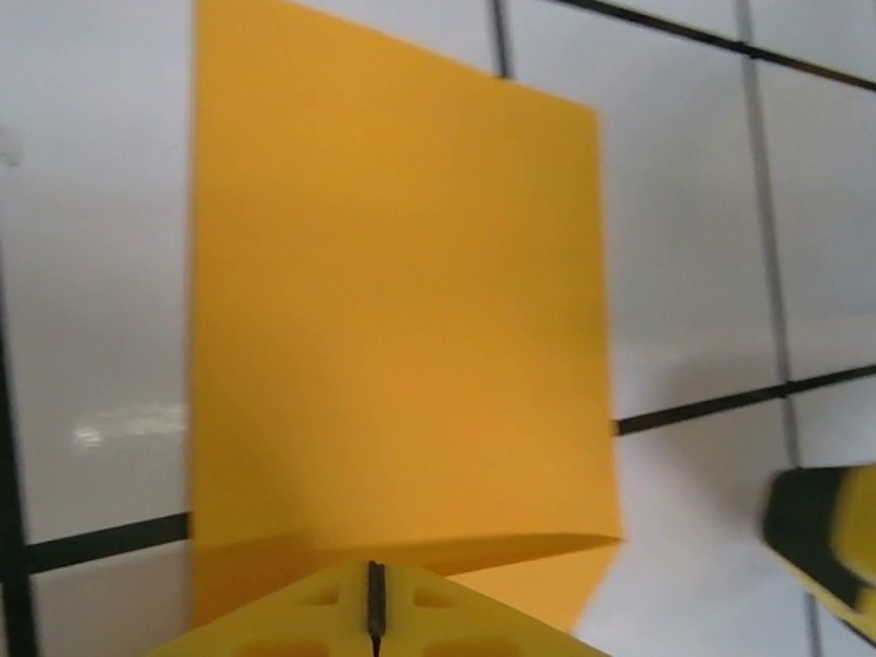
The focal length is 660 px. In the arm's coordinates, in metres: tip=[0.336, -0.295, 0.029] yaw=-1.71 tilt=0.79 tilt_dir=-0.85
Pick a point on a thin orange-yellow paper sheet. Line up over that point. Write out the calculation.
Thin orange-yellow paper sheet: at (398, 380)
Where the gripper would land: (317, 574)
Offset right in the image ≈ 0.017 m
Offset up in the image ≈ 0.033 m
Image right, in the arm's axes = (cos(yaw), sin(yaw)) = (cos(-1.71), sin(-1.71)) = (-0.139, -0.990)
Image up, in the arm's axes = (-sin(yaw), cos(yaw)) = (0.990, -0.139)
Move = offset right × image right + offset up × image up = 0.017 × (-0.139, -0.990) + 0.033 × (0.990, -0.139) = (0.030, -0.021) m
New position = tip + move = (0.336, -0.295) + (0.030, -0.021) = (0.366, -0.316) m
Length of the move = √(0.030² + (-0.021)²) = 0.037 m
Lined up already (within 0.02 m)? 0.037 ≥ 0.02, so no
